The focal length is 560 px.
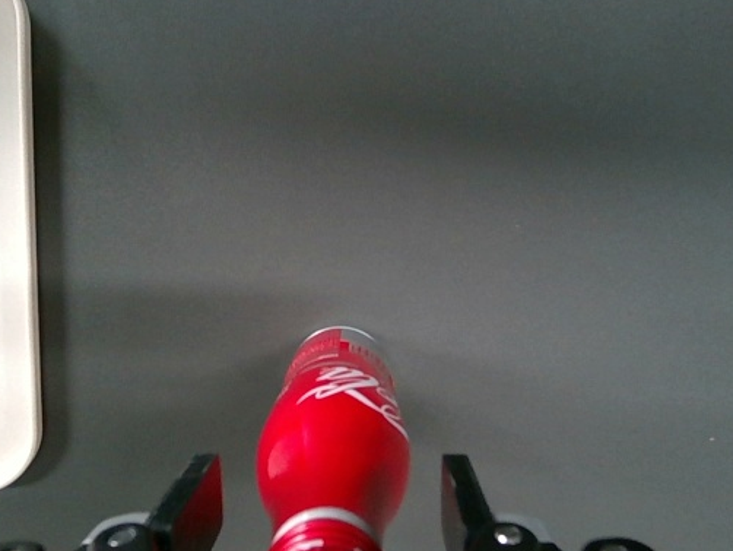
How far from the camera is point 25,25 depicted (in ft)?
0.870

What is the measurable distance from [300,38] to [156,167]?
95 millimetres

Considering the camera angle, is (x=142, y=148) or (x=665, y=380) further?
(x=665, y=380)

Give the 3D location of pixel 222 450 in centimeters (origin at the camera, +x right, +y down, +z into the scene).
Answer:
(-7.5, 9.1, 28.9)

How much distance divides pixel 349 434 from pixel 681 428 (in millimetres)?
232

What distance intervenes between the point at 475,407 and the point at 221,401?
5.19 inches

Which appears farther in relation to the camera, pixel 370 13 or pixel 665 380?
pixel 665 380

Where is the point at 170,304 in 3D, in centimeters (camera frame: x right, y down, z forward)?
(-9.9, 1.5, 28.3)

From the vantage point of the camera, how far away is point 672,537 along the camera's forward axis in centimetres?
30.5

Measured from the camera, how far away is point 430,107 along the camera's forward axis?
0.282 m

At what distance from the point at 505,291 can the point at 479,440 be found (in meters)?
0.080

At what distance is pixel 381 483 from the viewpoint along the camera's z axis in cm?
14.5

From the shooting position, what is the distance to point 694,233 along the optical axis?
29.3 centimetres

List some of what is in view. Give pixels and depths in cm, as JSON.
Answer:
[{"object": "bottle", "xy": [332, 466], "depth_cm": 13.9}]

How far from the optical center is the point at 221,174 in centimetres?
27.9

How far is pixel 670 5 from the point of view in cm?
28.3

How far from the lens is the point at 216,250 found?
0.925 ft
